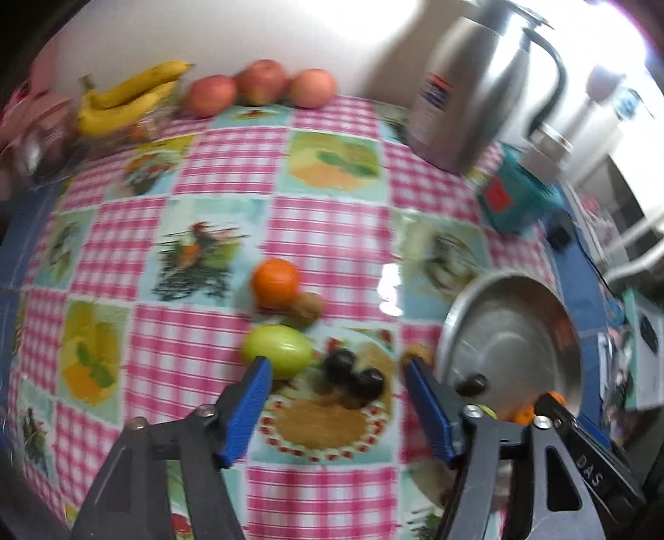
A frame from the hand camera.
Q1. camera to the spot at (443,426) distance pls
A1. 6.9 cm

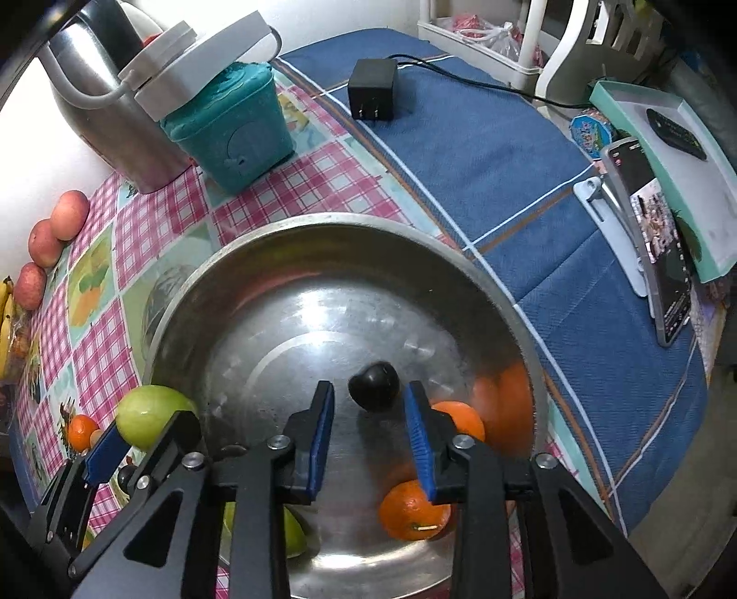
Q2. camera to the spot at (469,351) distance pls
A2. 14.8 cm

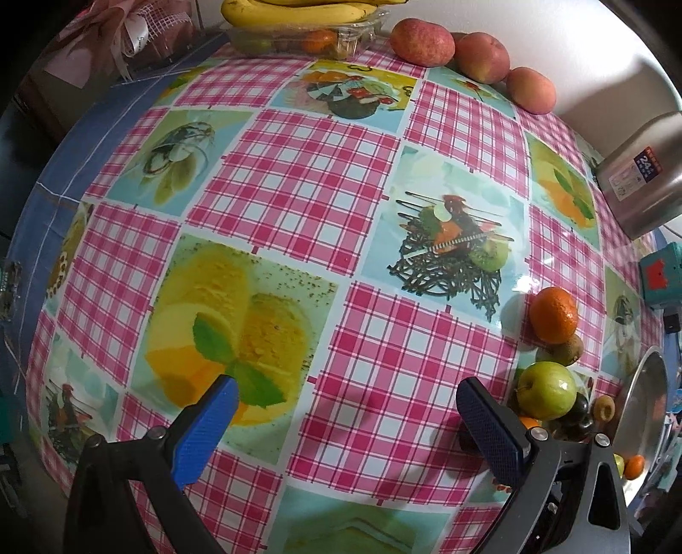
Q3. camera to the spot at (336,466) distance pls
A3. 13.0 cm

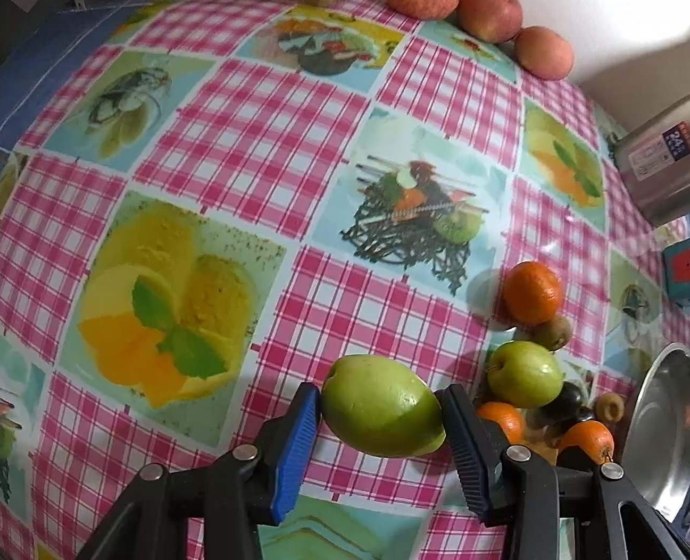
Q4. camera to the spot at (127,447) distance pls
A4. 13.2 cm

